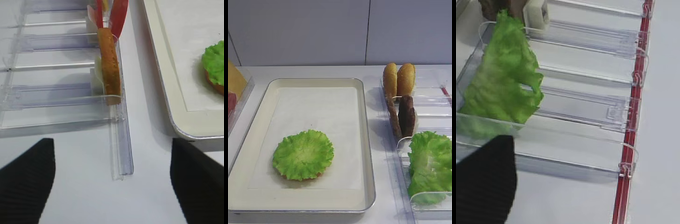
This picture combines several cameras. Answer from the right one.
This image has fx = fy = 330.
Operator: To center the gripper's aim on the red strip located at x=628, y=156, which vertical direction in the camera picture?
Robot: Down.
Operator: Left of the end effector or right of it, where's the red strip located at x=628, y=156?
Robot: Right.
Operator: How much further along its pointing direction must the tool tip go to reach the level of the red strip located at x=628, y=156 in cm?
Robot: About 16.2 cm.
